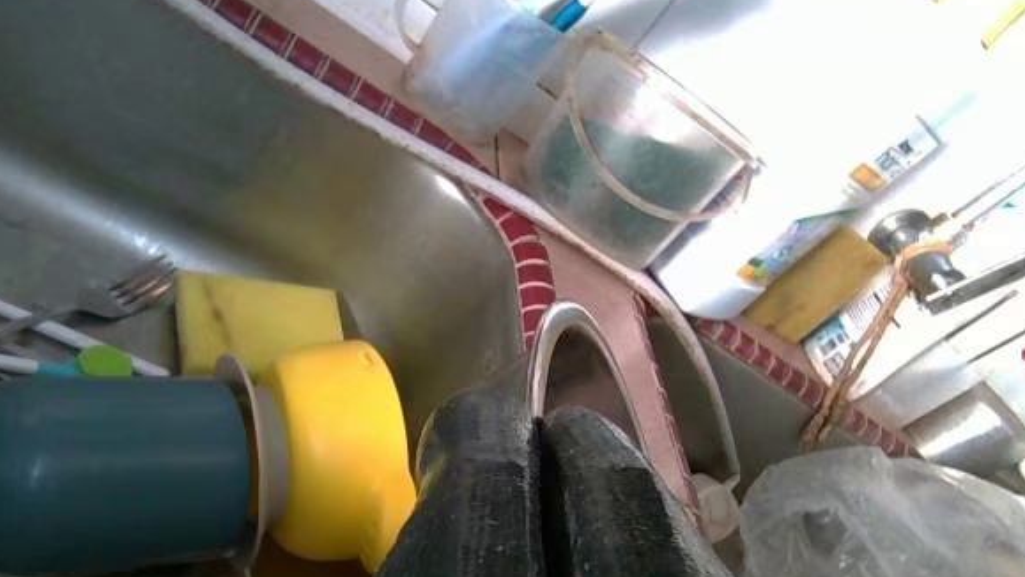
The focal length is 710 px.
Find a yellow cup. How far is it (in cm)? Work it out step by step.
Position in the image: (340, 445)
Endpoints: (325, 342), (347, 560)
Apparent size = √((347 − 325)² + (560 − 342)²) = 219 px
Real size ≈ 9.9 cm
Depth = focal length × real size / apparent size = 710 × 9.9 / 219 = 32.1 cm
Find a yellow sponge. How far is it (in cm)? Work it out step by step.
Position in the image: (250, 319)
Endpoints: (177, 321), (343, 335)
Apparent size = √((343 − 177)² + (335 − 321)²) = 167 px
Real size ≈ 9.2 cm
Depth = focal length × real size / apparent size = 710 × 9.2 / 167 = 39.1 cm
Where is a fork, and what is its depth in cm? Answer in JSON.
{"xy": [46, 312], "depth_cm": 35.8}
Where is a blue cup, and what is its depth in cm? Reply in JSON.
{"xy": [101, 475], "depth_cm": 25.6}
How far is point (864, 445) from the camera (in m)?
0.569
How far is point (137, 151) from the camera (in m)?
0.381
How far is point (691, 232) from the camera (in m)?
0.441
